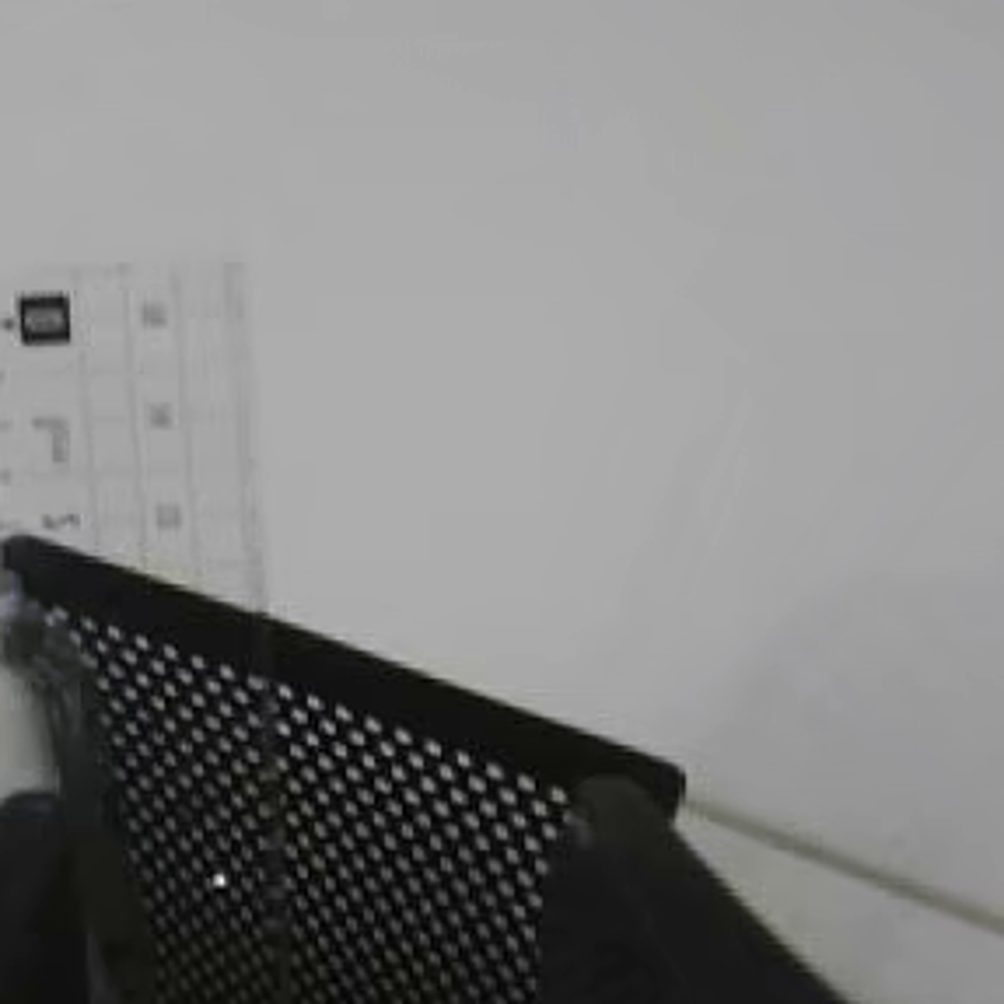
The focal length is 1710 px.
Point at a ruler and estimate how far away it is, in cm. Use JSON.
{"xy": [96, 383], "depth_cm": 16.2}
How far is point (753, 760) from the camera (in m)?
0.300
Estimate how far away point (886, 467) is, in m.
0.362
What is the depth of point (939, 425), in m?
0.373
